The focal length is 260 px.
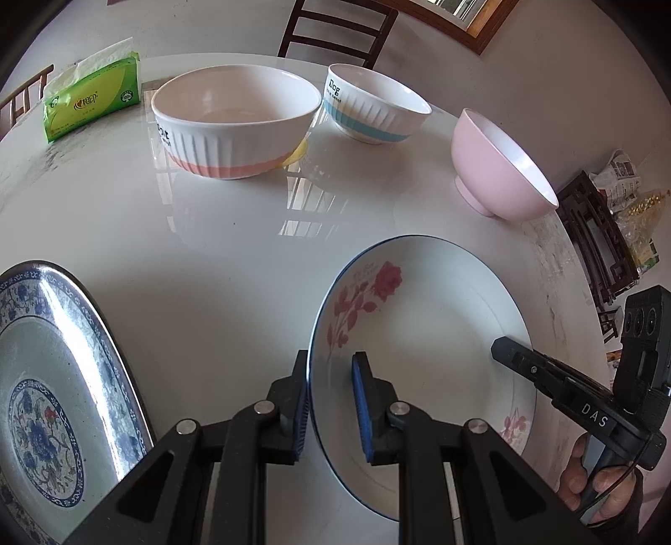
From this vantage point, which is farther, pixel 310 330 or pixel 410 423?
pixel 310 330

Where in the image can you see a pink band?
[234, 170]

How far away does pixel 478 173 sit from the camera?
0.634ft

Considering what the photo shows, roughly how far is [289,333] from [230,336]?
31mm

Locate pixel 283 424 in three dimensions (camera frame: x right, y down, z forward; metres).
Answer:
(-0.015, 0.043, 0.073)

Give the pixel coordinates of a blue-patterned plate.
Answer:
[50,377]

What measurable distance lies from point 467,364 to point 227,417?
0.515 feet

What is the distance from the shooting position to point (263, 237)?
6.03 inches

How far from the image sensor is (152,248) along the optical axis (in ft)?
0.416

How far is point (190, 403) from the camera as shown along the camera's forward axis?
10.2 centimetres

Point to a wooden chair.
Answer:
(339, 22)

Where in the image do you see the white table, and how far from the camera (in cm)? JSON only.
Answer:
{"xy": [209, 251], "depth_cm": 13.8}

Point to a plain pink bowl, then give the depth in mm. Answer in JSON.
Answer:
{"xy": [498, 176], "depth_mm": 176}

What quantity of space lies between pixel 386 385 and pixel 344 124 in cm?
22.8

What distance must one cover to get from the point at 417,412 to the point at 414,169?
252 millimetres

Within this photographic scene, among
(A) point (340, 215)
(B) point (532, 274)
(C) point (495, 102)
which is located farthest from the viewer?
(C) point (495, 102)

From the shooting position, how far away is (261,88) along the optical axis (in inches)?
6.23

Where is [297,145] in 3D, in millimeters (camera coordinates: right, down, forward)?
(-23, -98, 153)

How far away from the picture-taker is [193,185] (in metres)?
0.153

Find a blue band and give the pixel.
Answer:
(369, 130)

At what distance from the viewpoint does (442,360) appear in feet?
0.509

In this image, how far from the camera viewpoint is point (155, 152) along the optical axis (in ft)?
0.511

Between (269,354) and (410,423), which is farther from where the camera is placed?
(269,354)
